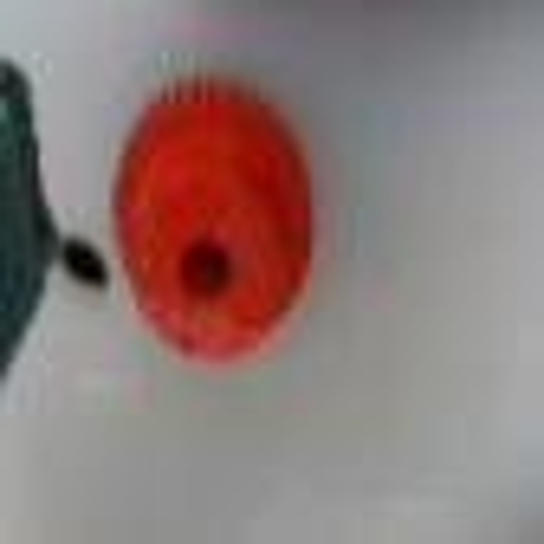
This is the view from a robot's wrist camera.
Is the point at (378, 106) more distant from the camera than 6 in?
Yes.
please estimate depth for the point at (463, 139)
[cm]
23.4 cm.
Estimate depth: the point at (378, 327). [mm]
268 mm.
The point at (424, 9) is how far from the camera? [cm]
21.4 cm.
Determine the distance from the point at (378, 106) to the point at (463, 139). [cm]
4.6 cm.
